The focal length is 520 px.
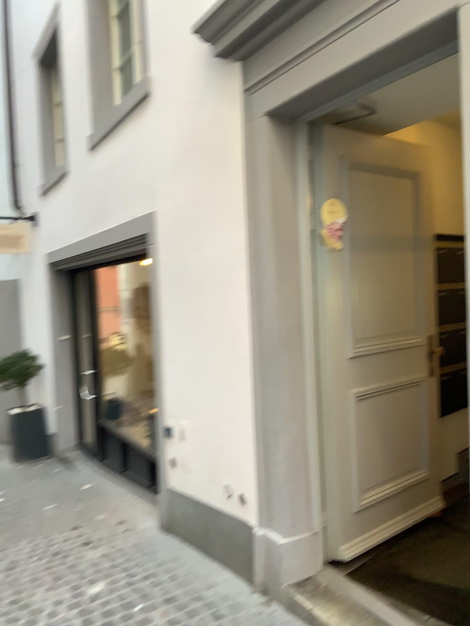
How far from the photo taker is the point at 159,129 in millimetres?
3498

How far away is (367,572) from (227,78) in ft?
8.79

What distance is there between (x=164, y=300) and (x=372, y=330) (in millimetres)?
1425

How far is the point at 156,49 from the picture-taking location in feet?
11.3

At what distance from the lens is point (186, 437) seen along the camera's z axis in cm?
345

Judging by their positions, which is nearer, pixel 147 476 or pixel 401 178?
pixel 401 178

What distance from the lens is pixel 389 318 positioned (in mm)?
2998

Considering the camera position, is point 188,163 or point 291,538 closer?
point 291,538

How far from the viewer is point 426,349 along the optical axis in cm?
323

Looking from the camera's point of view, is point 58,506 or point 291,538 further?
point 58,506

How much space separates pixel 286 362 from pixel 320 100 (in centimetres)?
123

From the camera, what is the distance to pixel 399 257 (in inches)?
120

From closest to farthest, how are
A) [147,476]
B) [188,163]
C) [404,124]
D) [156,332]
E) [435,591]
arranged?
[435,591], [404,124], [188,163], [156,332], [147,476]

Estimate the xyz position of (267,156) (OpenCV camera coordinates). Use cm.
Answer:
(16, -73, 254)

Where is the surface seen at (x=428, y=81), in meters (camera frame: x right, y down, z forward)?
(0.86, -0.99, 2.30)

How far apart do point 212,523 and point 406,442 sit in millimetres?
1268

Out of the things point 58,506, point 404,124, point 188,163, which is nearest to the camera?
point 404,124

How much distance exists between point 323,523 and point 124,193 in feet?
9.35

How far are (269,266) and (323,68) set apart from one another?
0.90 metres

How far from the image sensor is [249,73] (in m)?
2.60

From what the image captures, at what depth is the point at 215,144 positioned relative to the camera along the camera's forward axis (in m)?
2.89

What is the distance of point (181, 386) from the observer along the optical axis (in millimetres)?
3471

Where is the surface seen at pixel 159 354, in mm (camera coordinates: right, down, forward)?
(-534, 346, 3719)
